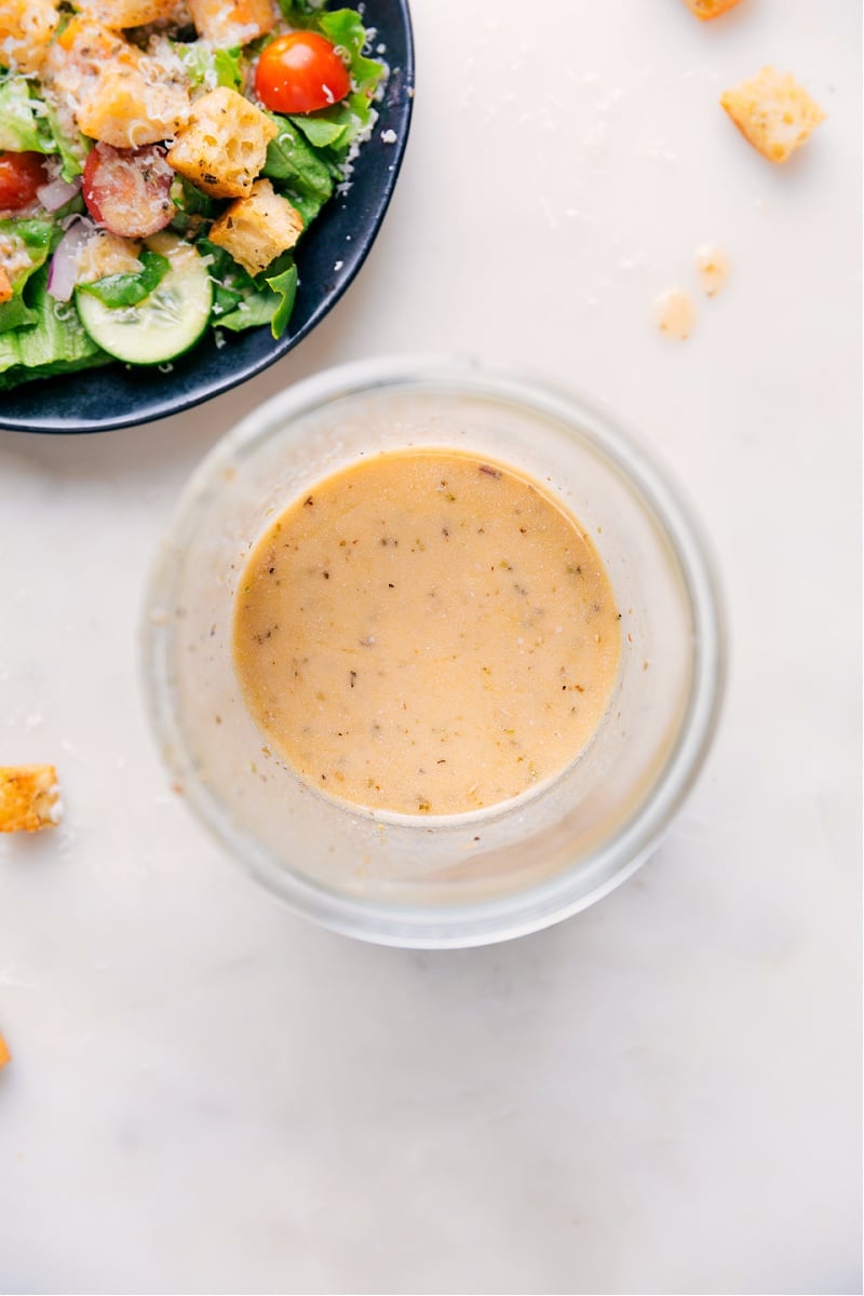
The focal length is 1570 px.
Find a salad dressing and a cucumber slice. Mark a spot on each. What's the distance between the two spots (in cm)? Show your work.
Salad dressing: pixel (426, 634), depth ≈ 36.5 cm
Cucumber slice: pixel (156, 310), depth ≈ 38.1 cm
Difference across the image ≈ 10.2 cm
Depth difference = 38.1 − 36.5 = 1.6 cm
Total distance = √(difference across the image² + depth difference²) = √(10.2² + 1.6²) = 10.3 cm
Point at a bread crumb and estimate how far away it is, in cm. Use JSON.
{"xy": [772, 112], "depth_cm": 39.9}
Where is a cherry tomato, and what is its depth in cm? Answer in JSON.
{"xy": [300, 73], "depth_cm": 37.5}
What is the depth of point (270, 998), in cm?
41.0
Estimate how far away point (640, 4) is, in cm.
40.6
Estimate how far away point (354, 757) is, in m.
0.368
